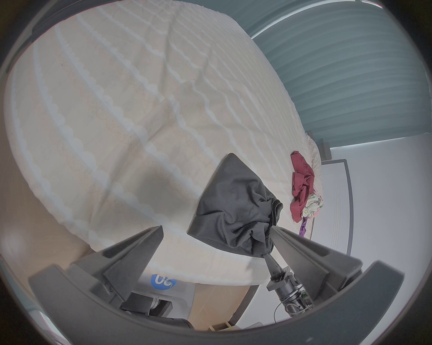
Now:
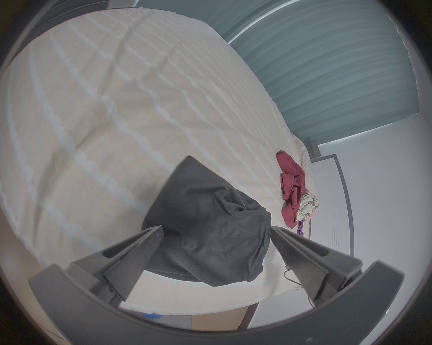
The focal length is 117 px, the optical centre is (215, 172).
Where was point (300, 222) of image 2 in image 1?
[305, 218]
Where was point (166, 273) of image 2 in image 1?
[211, 242]
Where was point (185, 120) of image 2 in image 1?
[226, 122]
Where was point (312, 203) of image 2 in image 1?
[318, 202]
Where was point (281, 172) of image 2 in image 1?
[294, 171]
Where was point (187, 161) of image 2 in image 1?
[230, 157]
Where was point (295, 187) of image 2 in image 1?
[305, 186]
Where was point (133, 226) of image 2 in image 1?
[191, 205]
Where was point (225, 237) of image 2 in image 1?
[251, 218]
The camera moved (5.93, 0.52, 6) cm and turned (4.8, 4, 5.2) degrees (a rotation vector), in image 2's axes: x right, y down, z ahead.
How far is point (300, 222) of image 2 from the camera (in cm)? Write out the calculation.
Same point in image 1: (305, 218)
Lens distortion: too large to triangulate
Depth by eye ≈ 64.7 cm
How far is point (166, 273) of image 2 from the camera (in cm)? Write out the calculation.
Same point in image 1: (211, 242)
Lens distortion: too large to triangulate
Depth by eye ≈ 12.3 cm
